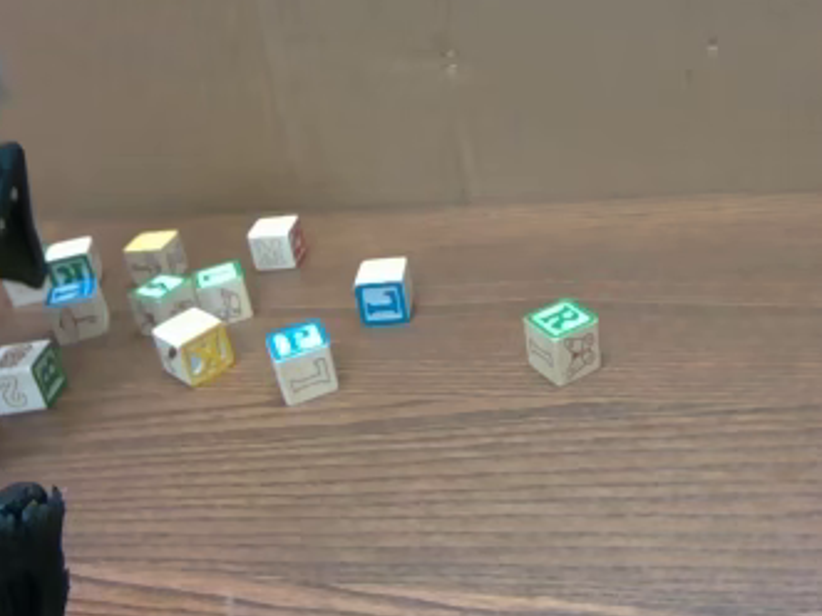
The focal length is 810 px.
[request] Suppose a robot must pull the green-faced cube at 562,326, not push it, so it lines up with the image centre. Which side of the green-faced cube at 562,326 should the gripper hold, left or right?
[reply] left
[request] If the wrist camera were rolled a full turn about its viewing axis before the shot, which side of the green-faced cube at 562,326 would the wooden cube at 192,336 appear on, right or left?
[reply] left
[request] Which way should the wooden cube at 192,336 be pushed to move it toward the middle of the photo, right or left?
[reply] right
